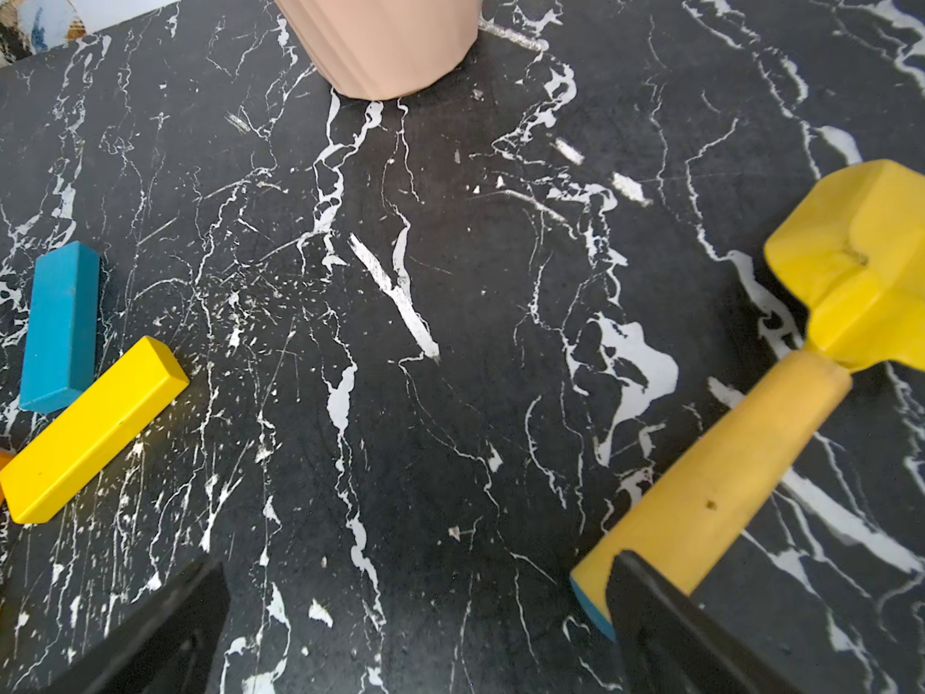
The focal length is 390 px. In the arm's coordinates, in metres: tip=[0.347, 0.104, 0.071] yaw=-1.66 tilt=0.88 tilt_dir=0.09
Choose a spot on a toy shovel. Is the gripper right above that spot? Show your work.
Toy shovel: at (883, 249)
Spot straight below the gripper: (454, 554)
Error right in the image ≈ 0.146 m
Error up in the image ≈ 0.086 m
Image right, in the arm's axes = (cos(yaw), sin(yaw)) = (cos(-1.66), sin(-1.66)) = (-0.089, -0.996)
Image up, in the arm's axes = (-sin(yaw), cos(yaw)) = (0.996, -0.089)
Move = error right * image right + error up * image up = 0.146 * (-0.089, -0.996) + 0.086 * (0.996, -0.089) = (0.073, -0.153) m
Target = tip + move = (0.347, 0.104) + (0.073, -0.153) = (0.420, -0.049) m
Distance to move = sqrt(0.073^2 + (-0.153)^2) = 0.170 m
Lined up (within 0.02 m)? 0.170 >= 0.02, so no
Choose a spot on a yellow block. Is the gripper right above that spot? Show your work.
Yellow block: at (69, 452)
Spot straight below the gripper: (454, 554)
Error right in the image ≈ -0.176 m
Error up in the image ≈ 0.036 m
Image right, in the arm's axes = (cos(yaw), sin(yaw)) = (cos(-1.66), sin(-1.66)) = (-0.089, -0.996)
Image up, in the arm's axes = (-sin(yaw), cos(yaw)) = (0.996, -0.089)
Move = error right * image right + error up * image up = -0.176 * (-0.089, -0.996) + 0.036 * (0.996, -0.089) = (0.052, 0.172) m
Target = tip + move = (0.347, 0.104) + (0.052, 0.172) = (0.399, 0.276) m
Distance to move = sqrt(0.052^2 + 0.172^2) = 0.180 m
Lined up (within 0.02 m)? 0.180 >= 0.02, so no
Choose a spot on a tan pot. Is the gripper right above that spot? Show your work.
Tan pot: at (386, 41)
Spot straight below the gripper: (454, 554)
Error right in the image ≈ -0.022 m
Error up in the image ≈ 0.218 m
Image right, in the arm's axes = (cos(yaw), sin(yaw)) = (cos(-1.66), sin(-1.66)) = (-0.089, -0.996)
Image up, in the arm's axes = (-sin(yaw), cos(yaw)) = (0.996, -0.089)
Move = error right * image right + error up * image up = -0.022 * (-0.089, -0.996) + 0.218 * (0.996, -0.089) = (0.219, 0.003) m
Target = tip + move = (0.347, 0.104) + (0.219, 0.003) = (0.566, 0.107) m
Distance to move = sqrt(0.219^2 + 0.003^2) = 0.219 m
Lined up (within 0.02 m)? 0.219 >= 0.02, so no
